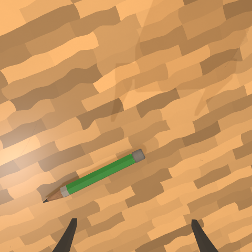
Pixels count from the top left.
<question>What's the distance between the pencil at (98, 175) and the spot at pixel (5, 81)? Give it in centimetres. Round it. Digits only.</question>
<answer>10</answer>
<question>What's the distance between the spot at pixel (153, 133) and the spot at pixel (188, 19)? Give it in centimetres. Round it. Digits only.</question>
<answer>10</answer>
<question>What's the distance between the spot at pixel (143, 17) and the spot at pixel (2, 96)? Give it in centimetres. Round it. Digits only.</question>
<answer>12</answer>
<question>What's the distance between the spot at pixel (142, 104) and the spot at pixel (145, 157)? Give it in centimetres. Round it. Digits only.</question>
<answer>5</answer>
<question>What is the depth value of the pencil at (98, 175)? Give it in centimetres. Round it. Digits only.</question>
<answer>23</answer>
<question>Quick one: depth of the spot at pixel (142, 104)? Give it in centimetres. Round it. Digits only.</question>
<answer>23</answer>
